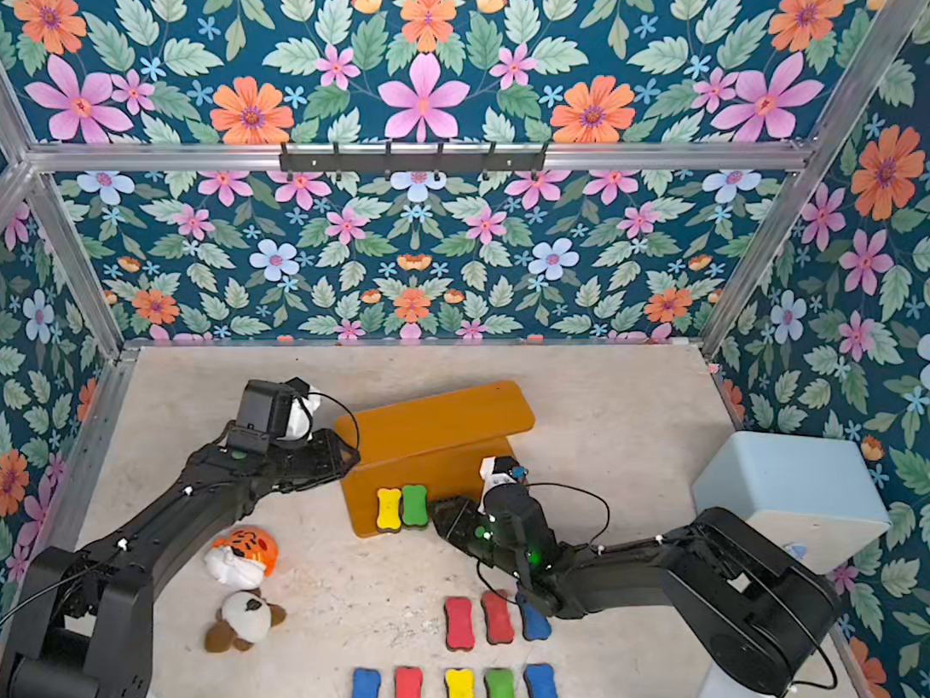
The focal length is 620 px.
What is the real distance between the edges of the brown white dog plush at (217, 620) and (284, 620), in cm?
9.1
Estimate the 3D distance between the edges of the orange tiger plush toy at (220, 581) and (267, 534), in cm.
9.0
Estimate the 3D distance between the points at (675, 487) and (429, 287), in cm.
55.1
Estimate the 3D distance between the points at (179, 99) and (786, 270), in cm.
100.5
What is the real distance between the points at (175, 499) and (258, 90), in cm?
61.9
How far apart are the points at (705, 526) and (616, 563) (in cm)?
10.2
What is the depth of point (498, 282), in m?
1.165
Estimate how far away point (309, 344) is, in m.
1.265
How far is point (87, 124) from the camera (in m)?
0.924
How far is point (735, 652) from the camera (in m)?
0.489
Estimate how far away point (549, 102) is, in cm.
90.9
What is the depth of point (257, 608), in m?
0.869
